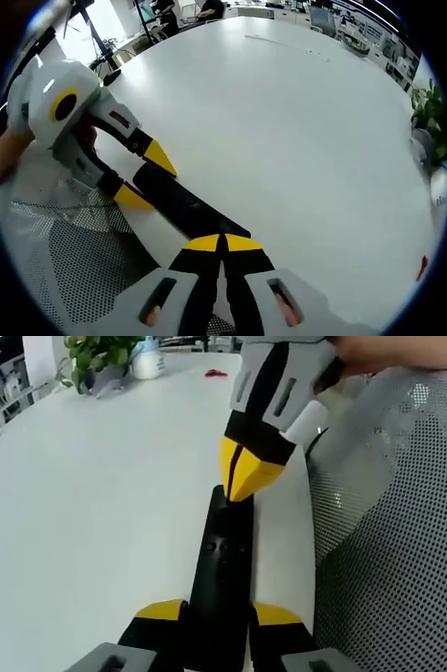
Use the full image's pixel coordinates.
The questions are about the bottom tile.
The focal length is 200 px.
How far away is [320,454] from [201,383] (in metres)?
0.405

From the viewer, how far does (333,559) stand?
5.88 inches

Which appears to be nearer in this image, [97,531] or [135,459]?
[97,531]

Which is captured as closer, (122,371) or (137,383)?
(122,371)

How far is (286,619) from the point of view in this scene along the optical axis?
0.272 ft

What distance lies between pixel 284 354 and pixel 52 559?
251mm

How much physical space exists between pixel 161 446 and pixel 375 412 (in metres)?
0.257

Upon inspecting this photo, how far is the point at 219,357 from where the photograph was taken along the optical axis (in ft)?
3.018

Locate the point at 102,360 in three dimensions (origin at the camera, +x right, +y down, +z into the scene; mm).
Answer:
(-348, -413, 394)

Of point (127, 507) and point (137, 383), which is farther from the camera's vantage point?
point (137, 383)

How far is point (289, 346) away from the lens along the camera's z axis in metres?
0.093

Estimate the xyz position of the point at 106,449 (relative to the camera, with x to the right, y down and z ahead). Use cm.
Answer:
(-16.8, -7.7, 24.7)

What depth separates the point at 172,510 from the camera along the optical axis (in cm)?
18.0

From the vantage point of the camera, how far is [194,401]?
0.369 m

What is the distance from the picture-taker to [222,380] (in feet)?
1.685

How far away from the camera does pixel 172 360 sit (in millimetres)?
836

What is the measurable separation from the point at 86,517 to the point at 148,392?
384mm
